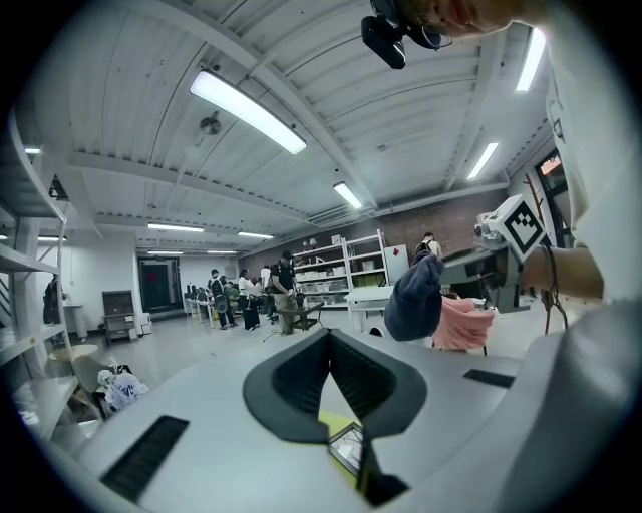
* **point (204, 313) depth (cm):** 430
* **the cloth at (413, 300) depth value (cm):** 19
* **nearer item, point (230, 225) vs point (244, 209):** point (244, 209)
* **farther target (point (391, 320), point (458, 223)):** point (458, 223)
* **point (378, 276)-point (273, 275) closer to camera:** point (273, 275)
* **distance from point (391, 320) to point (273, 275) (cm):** 263
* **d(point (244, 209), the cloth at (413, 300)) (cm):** 384
